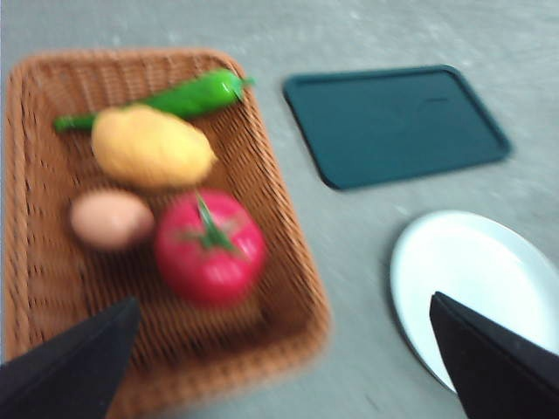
Operator: Say the depth of the spot at (518, 53). Use a full sentence.
Robot: The camera sees the spot at (518, 53) at a depth of 25.1 inches.
Operator: Say the depth of the basket at (288, 262). Use a full sentence.
Robot: The camera sees the basket at (288, 262) at a depth of 11.9 inches.
Operator: Say the depth of the spot at (482, 394). Use a full sentence.
Robot: The camera sees the spot at (482, 394) at a depth of 3.7 inches.
Operator: Say the depth of the spot at (189, 140). Use a full sentence.
Robot: The camera sees the spot at (189, 140) at a depth of 12.8 inches.
Operator: Say the depth of the spot at (412, 371). Use a full sentence.
Robot: The camera sees the spot at (412, 371) at a depth of 13.2 inches.
